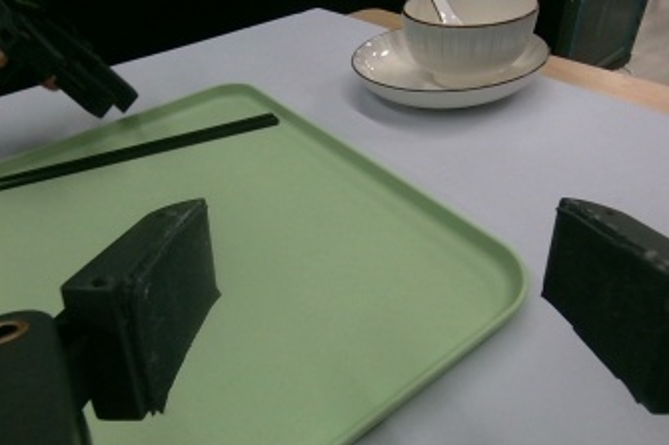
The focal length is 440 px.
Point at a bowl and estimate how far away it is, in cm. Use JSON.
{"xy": [464, 52], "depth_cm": 34.6}
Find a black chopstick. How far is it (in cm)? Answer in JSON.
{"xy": [50, 172], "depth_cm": 36.2}
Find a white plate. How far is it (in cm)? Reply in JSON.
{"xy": [374, 64], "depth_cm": 43.1}
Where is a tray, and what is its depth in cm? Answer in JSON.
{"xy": [370, 286], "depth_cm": 23.7}
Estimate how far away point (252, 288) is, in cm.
24.5
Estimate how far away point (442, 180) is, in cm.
30.8
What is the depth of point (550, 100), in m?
0.380
